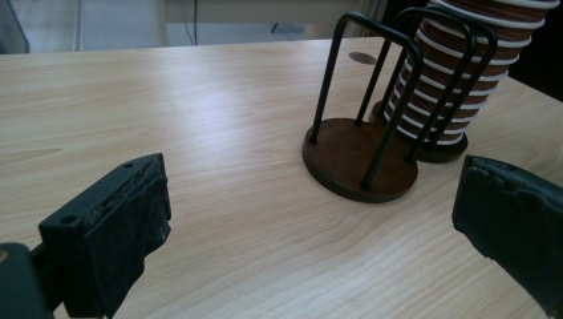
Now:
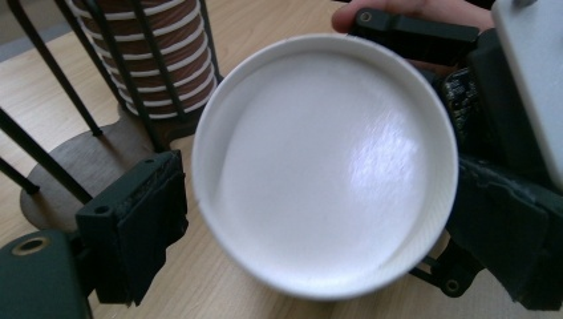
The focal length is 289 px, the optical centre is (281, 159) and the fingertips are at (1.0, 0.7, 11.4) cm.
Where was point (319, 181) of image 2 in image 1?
out of view
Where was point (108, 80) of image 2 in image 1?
[390, 84]
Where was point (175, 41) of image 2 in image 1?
[469, 89]
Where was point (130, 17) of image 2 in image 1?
[457, 56]
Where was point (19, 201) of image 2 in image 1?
[304, 138]
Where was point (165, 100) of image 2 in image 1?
[421, 123]
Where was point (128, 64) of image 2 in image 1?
[418, 83]
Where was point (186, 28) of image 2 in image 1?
[483, 84]
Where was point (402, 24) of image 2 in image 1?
out of view
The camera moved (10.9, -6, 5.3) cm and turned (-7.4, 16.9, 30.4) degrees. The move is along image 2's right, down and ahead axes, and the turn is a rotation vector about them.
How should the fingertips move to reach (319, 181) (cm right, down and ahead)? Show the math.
Same point in image 1: out of view, so can't triangulate
Depth by eye ≈ 7.9 cm
Right of the camera = (x − centre x) × depth / focal length = (319 − 281) × 7.9 / 289 = 1.0 cm
Down from the camera = (y − centre y) × depth / focal length = (181 − 159) × 7.9 / 289 = 0.6 cm
Offset = (right, down, depth) − fingertips = (1.0, 0.6, 7.9) − (1.0, 0.7, 11.4) = (0.0, -0.1, -3.5) cm
Between the fingers? maybe
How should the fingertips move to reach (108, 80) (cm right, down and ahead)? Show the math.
Same point in image 1: (390, 84)
Lens distortion: small
Corrected for the turn = (390, 84) rotated by (7.4, -16.9, -30.4) degrees = (245, 24)
Shift in x = 245 − 108 = 137 px
Pixels from centre = 245 − 281 = -36 px
Depth = (focal length × move right − pixels from centre × move ahead) / shift = (289 × 10.9 − (-36) × 5.3) / 137 = (3150.1 − (-190.8)) / 137 = 3340.9 / 137 = 24.4 cm
Right of the camera ≈ -14.8 cm
Down from the camera ≈ -6.8 cm
Offset = (right, down, depth) − fingertips = (-14.8, -6.8, 24.4) − (1.0, 0.7, 11.4) = (-15.8, -7.5, 13.0) cm
Between the fingers? no
